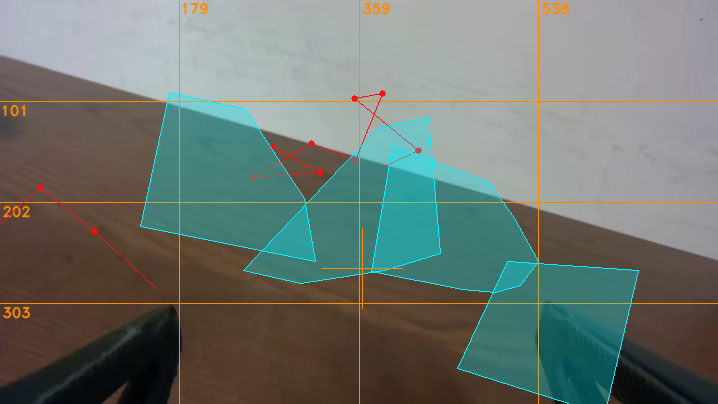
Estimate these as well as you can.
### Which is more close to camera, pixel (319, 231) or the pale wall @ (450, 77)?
pixel (319, 231)

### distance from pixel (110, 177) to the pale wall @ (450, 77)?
462 millimeters

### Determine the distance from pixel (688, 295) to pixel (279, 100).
637 millimeters

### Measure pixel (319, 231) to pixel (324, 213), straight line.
37 millimeters

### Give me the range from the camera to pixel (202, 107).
642 millimeters

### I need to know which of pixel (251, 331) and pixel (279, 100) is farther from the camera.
pixel (279, 100)

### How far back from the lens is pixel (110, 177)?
420 millimeters

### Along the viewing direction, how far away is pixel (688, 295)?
461 millimeters

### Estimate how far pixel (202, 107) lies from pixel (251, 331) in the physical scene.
484 millimeters

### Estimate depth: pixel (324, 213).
449 millimeters

